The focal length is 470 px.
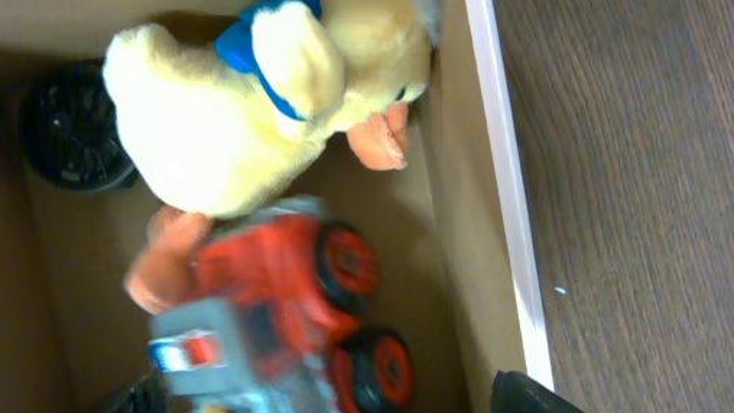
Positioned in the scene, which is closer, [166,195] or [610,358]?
[166,195]

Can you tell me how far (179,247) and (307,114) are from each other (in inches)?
2.79

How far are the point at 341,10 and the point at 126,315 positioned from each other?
0.543 ft

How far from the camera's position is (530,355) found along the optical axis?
5.03 inches

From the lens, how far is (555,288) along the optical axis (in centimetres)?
22.5

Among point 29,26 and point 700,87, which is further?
point 700,87

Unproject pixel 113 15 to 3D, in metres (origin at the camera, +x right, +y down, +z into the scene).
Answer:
(-0.083, -0.063, 0.150)

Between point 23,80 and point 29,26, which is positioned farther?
point 23,80

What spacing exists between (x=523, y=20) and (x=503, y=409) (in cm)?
18.7

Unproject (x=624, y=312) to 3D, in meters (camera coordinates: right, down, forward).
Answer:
(0.122, 0.051, 0.228)

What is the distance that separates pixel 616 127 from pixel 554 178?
0.037 metres

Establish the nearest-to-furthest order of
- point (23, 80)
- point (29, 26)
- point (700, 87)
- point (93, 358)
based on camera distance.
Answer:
point (29, 26) → point (23, 80) → point (93, 358) → point (700, 87)

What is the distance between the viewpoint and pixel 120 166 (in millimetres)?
188

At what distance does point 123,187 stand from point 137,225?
19 mm

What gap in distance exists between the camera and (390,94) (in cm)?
16.0

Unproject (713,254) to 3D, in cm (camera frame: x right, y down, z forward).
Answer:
(16.3, 2.3, 23.0)

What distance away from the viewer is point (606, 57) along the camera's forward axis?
22.6 cm

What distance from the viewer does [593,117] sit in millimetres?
226

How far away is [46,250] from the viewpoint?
8.13 inches

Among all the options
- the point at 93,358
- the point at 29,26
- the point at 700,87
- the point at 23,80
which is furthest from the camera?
the point at 700,87

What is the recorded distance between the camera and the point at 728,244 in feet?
0.757

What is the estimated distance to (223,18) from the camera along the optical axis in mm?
169

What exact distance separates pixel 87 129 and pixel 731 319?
304mm
